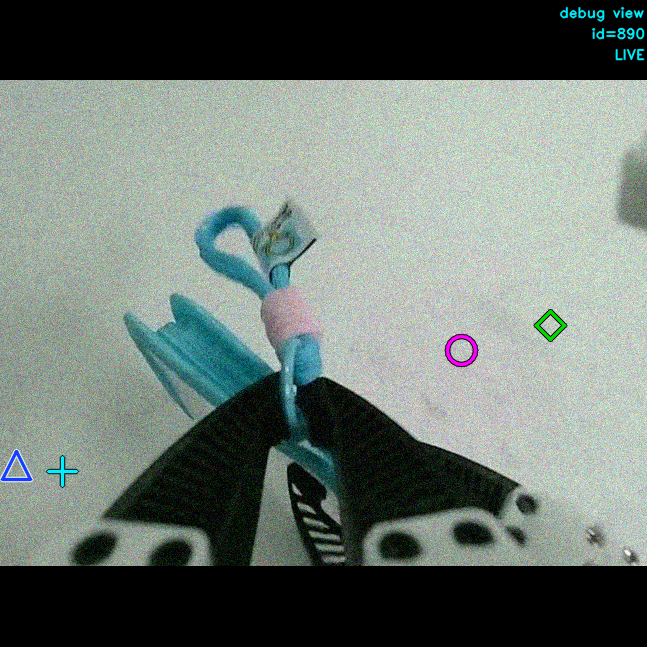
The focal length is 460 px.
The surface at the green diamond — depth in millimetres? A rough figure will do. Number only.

375

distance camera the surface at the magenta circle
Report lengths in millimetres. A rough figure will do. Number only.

367

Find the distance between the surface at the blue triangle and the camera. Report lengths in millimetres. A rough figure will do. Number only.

331

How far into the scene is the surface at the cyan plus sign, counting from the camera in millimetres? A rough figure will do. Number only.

331

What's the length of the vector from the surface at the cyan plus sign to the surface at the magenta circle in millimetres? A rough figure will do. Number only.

313

